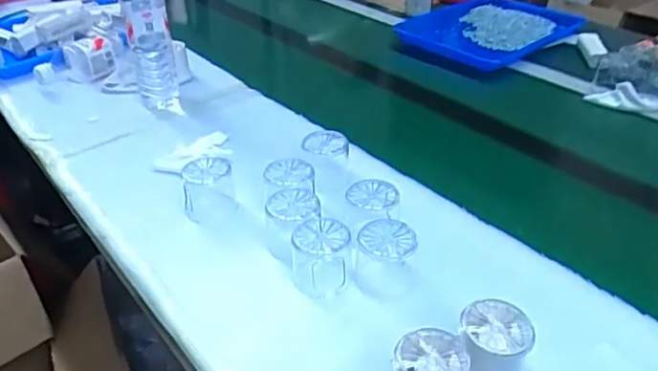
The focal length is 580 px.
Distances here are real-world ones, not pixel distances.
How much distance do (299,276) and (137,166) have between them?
1.109 ft

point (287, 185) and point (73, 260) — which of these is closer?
point (287, 185)

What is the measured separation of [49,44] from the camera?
3.440ft

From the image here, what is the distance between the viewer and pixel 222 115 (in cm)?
87.0

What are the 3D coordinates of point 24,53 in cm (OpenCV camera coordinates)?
(-55.2, -24.0, 104.8)

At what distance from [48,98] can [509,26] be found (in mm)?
867

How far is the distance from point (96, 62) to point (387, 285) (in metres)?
0.688

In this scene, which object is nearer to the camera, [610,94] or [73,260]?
[610,94]

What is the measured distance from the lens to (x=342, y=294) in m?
0.546

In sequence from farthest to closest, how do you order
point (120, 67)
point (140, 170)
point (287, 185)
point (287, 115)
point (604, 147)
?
point (604, 147), point (120, 67), point (287, 115), point (140, 170), point (287, 185)

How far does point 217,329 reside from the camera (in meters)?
0.574

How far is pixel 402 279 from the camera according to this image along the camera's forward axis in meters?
0.571

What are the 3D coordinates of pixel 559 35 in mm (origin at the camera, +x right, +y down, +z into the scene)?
(449, -291, 1124)

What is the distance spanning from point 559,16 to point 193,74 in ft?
2.398

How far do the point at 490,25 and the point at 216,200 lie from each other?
0.780 meters

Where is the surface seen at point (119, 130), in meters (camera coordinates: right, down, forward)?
(-0.319, -0.084, 0.879)

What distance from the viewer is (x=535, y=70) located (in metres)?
1.044

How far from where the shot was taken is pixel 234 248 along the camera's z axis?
0.636 metres

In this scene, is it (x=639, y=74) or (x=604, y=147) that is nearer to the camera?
(x=639, y=74)

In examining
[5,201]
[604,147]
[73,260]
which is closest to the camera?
[604,147]

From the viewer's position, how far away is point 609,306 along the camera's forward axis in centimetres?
56.6

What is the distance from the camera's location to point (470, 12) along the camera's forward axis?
4.161 ft

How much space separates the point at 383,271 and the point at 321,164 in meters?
0.186
